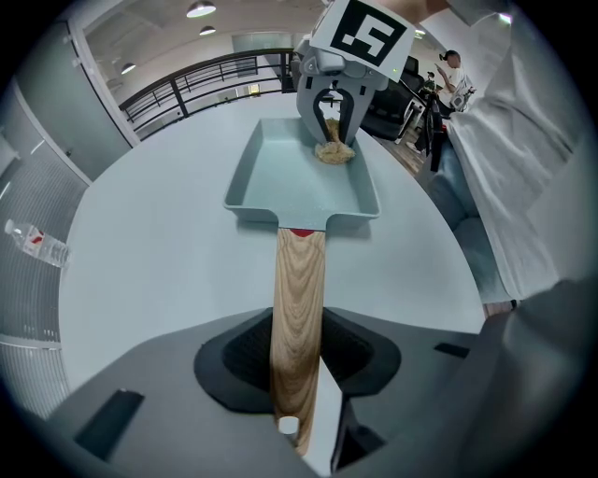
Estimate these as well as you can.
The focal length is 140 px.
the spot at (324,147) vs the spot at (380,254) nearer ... spot at (380,254)
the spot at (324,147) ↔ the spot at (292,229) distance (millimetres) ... 155
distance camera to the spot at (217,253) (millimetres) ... 142
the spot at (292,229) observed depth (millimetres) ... 112
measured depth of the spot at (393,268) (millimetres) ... 143
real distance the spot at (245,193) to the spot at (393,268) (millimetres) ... 203
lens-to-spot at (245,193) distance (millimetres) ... 171
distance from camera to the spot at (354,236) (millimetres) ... 156
